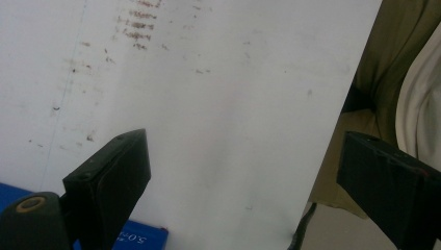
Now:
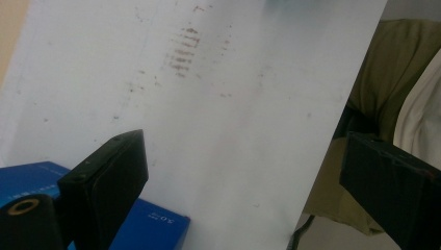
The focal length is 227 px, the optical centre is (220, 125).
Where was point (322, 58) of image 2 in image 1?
[325, 18]
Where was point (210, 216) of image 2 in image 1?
[193, 224]
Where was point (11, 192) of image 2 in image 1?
out of view
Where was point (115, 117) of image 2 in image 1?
[56, 108]
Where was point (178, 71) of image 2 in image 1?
[136, 41]
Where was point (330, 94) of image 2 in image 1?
[335, 64]
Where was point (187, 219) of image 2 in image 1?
[164, 231]
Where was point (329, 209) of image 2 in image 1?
[324, 196]
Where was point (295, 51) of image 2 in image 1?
[291, 9]
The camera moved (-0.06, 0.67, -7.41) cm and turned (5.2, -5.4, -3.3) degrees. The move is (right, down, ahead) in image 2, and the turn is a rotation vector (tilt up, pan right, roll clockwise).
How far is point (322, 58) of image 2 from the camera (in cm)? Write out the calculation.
In image 1: (325, 18)
Lens distortion: small
With the camera's turn undone = (325, 18) rotated by (-5.2, 5.4, 3.3) degrees = (353, 44)
Parallax in x = 353 - 322 = 31 px
Pixels from centre = 353 - 220 = 133 px
Depth = (focal length × move right - pixels from centre × move ahead) / parallax = (227 × (-0.06) - 133 × (-7.41)) / 31 = (-13.62 - (-985.53)) / 31 = 971.91 / 31 = 31.4 cm
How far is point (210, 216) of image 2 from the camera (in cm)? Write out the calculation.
In image 1: (193, 224)
Lens distortion: small
With the camera's turn undone = (193, 224) rotated by (-5.2, 5.4, 3.3) degrees = (207, 247)
Parallax in y = 247 - 216 = 31 px
Pixels from centre = 247 - 125 = 122 px
Depth = (focal length × move down - pixels from centre × move ahead) / parallax = (227 × 0.67 - 122 × (-7.41)) / 31 = (152.09 - (-904.02)) / 31 = 1056.11 / 31 = 34.1 cm
